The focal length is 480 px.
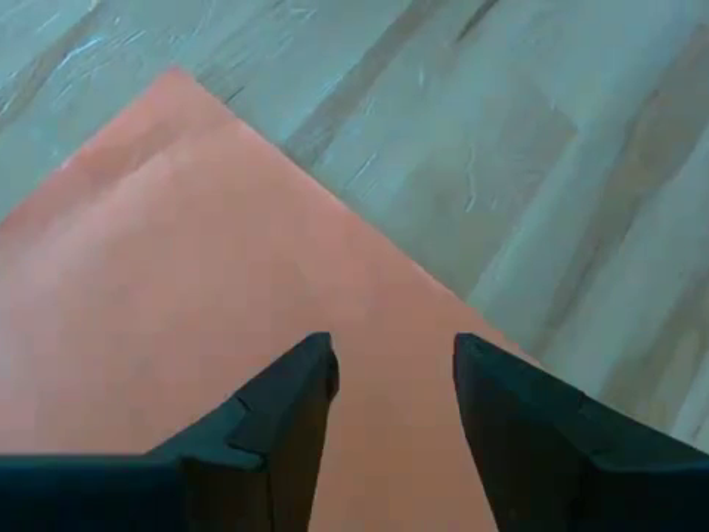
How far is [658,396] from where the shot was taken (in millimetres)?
182

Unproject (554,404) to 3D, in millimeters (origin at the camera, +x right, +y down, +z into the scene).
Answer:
(29, 20, 70)

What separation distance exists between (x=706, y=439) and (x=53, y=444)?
23.0 cm

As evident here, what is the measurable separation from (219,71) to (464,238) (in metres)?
0.112

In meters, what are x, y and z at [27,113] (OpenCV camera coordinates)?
(-0.115, -0.053, 0.164)

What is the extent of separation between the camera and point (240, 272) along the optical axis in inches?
6.50

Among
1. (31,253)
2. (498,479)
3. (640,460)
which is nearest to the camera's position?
(640,460)

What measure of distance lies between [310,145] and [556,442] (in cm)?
14.2

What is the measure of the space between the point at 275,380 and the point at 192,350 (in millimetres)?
90

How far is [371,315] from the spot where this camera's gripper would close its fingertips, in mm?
60

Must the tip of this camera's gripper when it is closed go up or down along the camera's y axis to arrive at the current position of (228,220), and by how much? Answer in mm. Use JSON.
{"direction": "up", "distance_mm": 36}

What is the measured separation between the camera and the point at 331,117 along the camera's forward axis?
0.604 ft

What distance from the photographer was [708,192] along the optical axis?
207mm

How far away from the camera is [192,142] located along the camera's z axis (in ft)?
0.565

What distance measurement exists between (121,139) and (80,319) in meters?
0.064

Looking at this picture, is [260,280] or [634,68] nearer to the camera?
[260,280]

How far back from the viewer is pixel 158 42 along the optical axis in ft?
0.585

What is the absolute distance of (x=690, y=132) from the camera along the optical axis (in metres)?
0.212

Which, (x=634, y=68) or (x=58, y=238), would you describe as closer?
(x=58, y=238)

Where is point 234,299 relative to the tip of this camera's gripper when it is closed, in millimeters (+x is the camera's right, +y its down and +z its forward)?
(-49, -9, 53)

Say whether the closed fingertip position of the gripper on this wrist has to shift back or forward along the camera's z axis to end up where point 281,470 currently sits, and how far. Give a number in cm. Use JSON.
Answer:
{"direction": "back", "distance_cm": 4.9}

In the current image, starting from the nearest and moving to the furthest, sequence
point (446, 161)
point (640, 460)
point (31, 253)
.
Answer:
point (640, 460)
point (31, 253)
point (446, 161)

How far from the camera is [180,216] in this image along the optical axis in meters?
0.166

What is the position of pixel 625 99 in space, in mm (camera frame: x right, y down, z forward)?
(118, -72, 209)

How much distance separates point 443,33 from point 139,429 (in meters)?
0.189

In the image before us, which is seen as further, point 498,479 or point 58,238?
point 58,238

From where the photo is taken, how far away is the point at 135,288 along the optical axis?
0.518 feet
